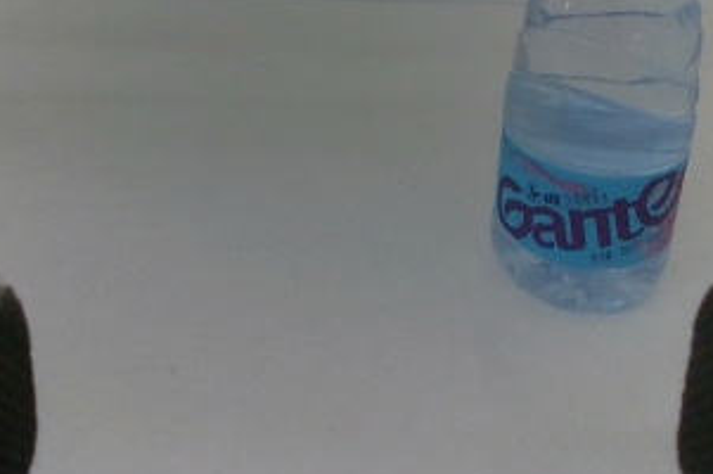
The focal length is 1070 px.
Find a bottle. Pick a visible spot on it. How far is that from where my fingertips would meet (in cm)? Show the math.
Where the fingertips would meet: at (353, 375), depth ≈ 11.9 cm
Bottle: at (600, 95), depth ≈ 35.3 cm
Forward = object depth - fingertip depth = 35.3 - 11.9 = 23.4 cm
Right of the fingertips ≈ 9.6 cm
Down from the fingertips ≈ -2.9 cm
Distance = √(forward² + right² + down²) = √(23.4² + 9.6² + (-2.9)²) = 25.5 cm
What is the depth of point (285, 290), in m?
0.397
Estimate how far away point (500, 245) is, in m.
0.399
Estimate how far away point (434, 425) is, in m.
0.340
